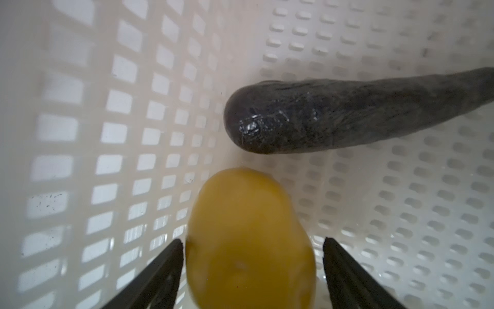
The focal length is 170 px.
how much to nudge the hand left or right for the white basket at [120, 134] 47 millimetres left
camera to the white basket distance pls 62 millimetres
Robot, how far forward along the gripper's axis is the eggplant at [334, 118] from your fingertips? 19 millimetres
Move the end effector until it points at the eggplant — how far in each direction, sideways and vertical? 40 millimetres right / 63 millimetres up
Up-down offset from the TCP line to the white basket, per the wrist camera? 64 millimetres up
